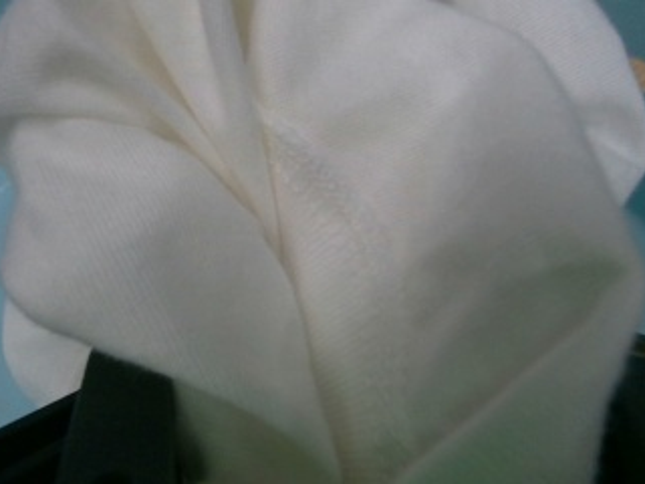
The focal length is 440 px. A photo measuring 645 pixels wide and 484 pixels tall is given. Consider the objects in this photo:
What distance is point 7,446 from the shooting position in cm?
5.9

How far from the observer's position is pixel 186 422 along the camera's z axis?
62mm

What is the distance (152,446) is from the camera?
0.052m

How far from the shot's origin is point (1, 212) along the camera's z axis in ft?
0.461

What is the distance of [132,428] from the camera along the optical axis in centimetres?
5.4

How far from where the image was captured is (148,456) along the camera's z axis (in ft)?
0.166

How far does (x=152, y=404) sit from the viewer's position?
0.059 meters

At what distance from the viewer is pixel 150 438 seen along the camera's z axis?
5.3cm

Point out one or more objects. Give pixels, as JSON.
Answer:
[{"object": "crumpled white knitted cloth", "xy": [321, 232]}]
